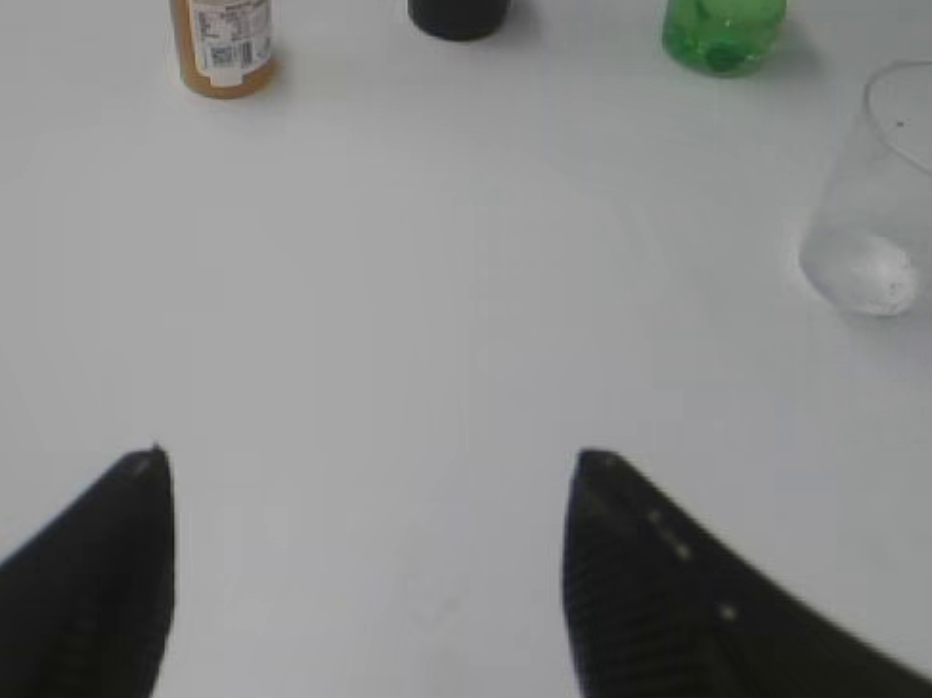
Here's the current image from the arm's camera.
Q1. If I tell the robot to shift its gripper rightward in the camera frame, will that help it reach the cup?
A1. yes

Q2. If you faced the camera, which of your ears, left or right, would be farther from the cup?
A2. right

